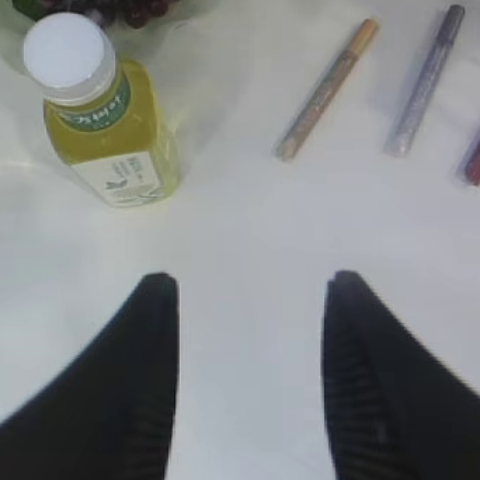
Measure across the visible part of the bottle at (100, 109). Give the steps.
Real size ≈ 6.0 cm
Opposite edges: (47, 130), (152, 89)
Size in the image = √((152 - 47)² + (130 - 89)²) = 113 px
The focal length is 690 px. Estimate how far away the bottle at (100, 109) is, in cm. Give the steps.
Distance = focal length · real size / size in the image = 690 · 6.0 / 113 = 36.6 cm
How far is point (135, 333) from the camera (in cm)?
9.5
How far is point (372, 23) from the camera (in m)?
0.526
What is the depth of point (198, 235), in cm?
49.0
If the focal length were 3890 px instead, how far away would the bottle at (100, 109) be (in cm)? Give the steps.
Distance = focal length · real size / size in the image = 3890 · 6.0 / 113 = 206.5 cm
